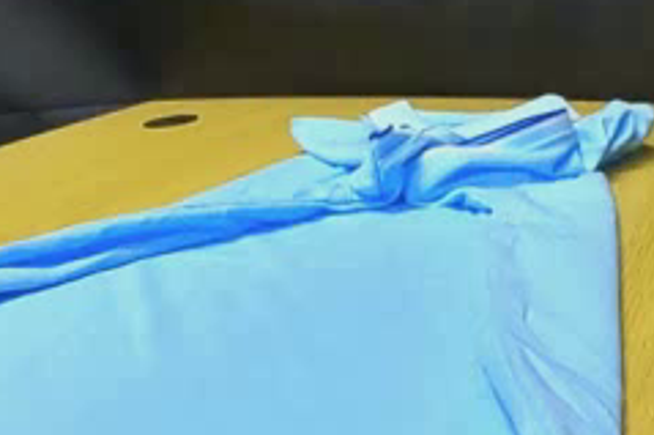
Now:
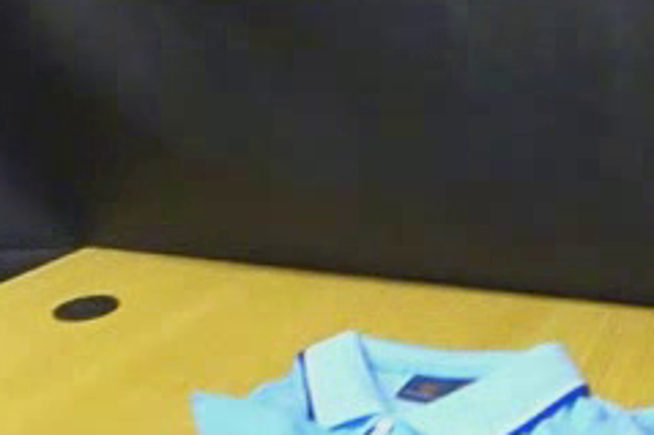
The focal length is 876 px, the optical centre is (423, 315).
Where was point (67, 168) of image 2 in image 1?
[142, 28]
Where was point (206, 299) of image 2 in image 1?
[270, 111]
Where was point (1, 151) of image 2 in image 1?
[80, 21]
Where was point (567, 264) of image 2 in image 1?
[560, 75]
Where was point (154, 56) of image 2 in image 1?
out of view
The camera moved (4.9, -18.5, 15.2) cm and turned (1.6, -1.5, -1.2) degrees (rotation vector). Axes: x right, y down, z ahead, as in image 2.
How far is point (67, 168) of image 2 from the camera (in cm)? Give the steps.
Match in image 1: (142, 28)
Lens distortion: too large to triangulate
Estimated depth ≈ 74.1 cm
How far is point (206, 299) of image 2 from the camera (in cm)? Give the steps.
Match in image 1: (270, 111)
Lens distortion: too large to triangulate
Estimated depth ≈ 66.4 cm
